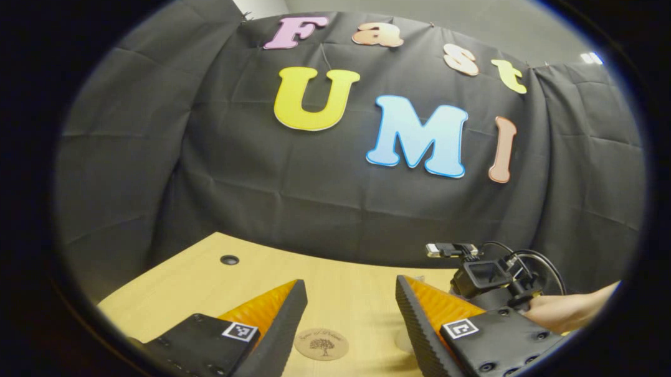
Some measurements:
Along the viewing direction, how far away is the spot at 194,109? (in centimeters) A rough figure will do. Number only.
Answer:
81
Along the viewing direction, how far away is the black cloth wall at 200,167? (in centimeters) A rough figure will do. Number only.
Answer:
83
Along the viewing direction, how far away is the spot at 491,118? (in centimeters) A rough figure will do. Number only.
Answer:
72
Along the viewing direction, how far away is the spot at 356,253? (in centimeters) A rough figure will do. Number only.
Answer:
81
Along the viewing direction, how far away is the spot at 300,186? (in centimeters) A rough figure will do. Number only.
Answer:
81
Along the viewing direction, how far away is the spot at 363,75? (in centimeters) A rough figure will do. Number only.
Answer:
77
